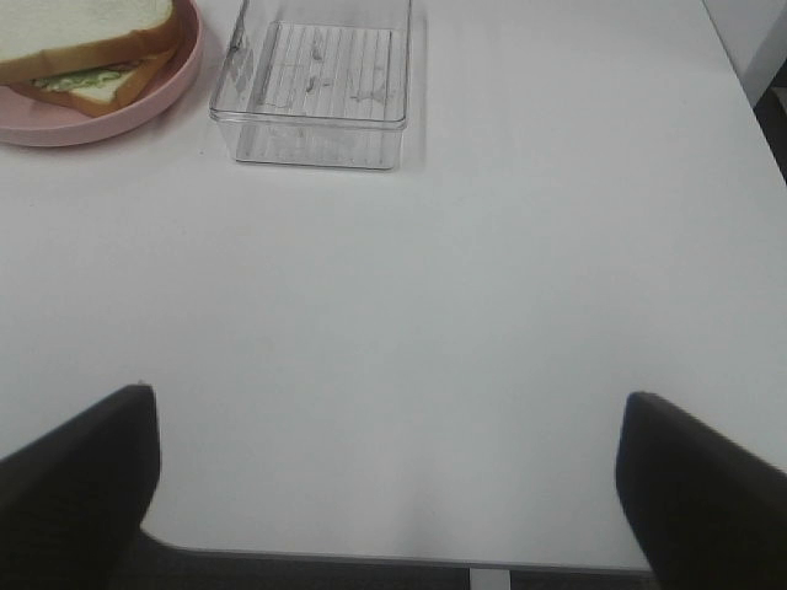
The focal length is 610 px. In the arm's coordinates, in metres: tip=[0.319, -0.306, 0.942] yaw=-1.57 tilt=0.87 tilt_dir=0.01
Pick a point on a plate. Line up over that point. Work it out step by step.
Plate: pixel (37, 123)
Going straight down, the gripper lands at: (389, 541)
Offset right in the picture ≈ -0.257 m
Offset up in the picture ≈ 0.285 m
Picture right, in the arm's axes = (cos(yaw), sin(yaw)) = (cos(-1.57), sin(-1.57)) = (0.001, -1.000)
Picture up, in the arm's axes = (-sin(yaw), cos(yaw)) = (1.000, 0.001)
Move = offset right * picture right + offset up * picture up = -0.257 * (0.001, -1.000) + 0.285 * (1.000, 0.001) = (0.285, 0.257) m
New position = tip + move = (0.319, -0.306) + (0.285, 0.257) = (0.604, -0.049) m
Distance to move = sqrt(0.285^2 + 0.257^2) = 0.384 m
Lined up to begin with (within 0.02 m)? 0.384 >= 0.02, so no
